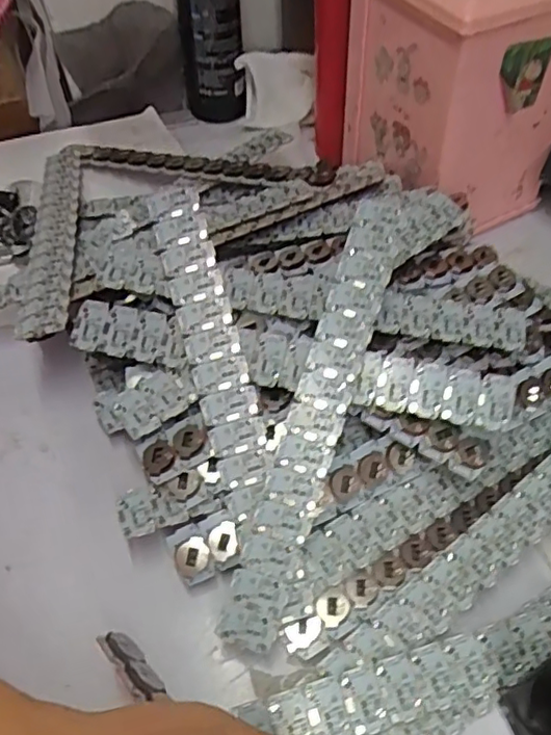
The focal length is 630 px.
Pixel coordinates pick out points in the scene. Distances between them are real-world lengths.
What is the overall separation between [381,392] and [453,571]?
4.08 inches

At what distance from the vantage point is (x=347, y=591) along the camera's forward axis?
32.7cm

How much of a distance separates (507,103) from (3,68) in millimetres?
450

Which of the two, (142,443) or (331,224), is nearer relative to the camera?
(142,443)

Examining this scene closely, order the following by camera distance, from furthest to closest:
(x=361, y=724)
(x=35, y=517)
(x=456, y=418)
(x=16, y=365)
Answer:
(x=16, y=365)
(x=35, y=517)
(x=456, y=418)
(x=361, y=724)

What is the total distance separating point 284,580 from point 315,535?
3.5 cm

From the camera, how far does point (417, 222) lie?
0.42 meters

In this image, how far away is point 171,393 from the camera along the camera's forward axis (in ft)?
1.19

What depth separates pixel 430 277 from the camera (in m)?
0.41

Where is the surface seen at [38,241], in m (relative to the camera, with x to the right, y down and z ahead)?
(-0.165, -0.087, 0.469)

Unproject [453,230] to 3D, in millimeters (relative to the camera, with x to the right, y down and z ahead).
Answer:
(120, -91, 423)

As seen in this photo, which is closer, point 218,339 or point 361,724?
point 361,724

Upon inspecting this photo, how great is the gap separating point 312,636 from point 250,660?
0.03 meters

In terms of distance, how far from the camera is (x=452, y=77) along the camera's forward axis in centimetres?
39.6

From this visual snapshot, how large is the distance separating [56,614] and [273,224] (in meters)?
0.28

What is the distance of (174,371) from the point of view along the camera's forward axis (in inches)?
14.57

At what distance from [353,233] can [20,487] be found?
24.8 centimetres

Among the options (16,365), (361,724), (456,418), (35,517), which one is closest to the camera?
(361,724)

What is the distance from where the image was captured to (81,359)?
42.5 cm

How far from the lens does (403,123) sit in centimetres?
46.2

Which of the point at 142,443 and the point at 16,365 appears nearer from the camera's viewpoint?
the point at 142,443

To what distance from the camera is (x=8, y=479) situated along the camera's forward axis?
1.287ft

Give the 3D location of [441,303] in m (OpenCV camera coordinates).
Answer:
(0.101, -0.039, 0.380)
